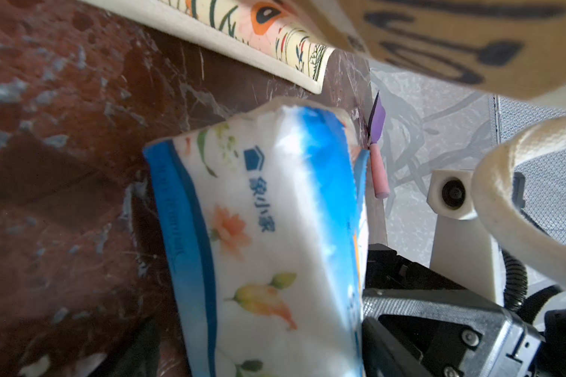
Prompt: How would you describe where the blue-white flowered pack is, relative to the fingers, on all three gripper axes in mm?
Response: Left 1 mm / up 56 mm / forward 5 mm.

